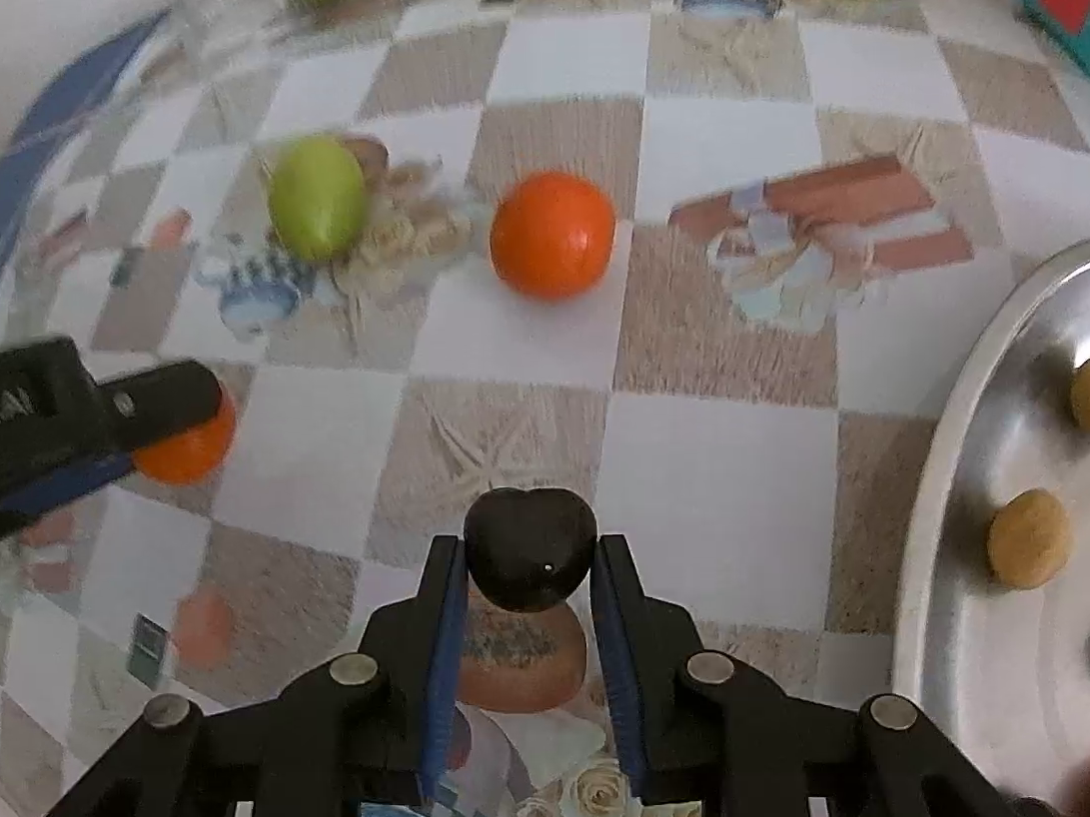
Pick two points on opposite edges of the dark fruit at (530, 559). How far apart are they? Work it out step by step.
Actual size ≈ 2.5 cm
Edges: (530, 489), (530, 613)
Apparent size = 613 − 489 = 124 px
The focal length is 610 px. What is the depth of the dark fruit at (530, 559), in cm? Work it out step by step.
Distance from the camera = focal length × actual size / apparent size = 610 × 2.5 / 124 = 12.3 cm
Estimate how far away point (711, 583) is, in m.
0.15
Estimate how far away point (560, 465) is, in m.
0.17
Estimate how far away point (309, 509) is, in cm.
18.8
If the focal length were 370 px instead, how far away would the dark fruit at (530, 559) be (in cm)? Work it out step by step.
Distance from the camera = focal length × actual size / apparent size = 370 × 2.5 / 124 = 7.5 cm
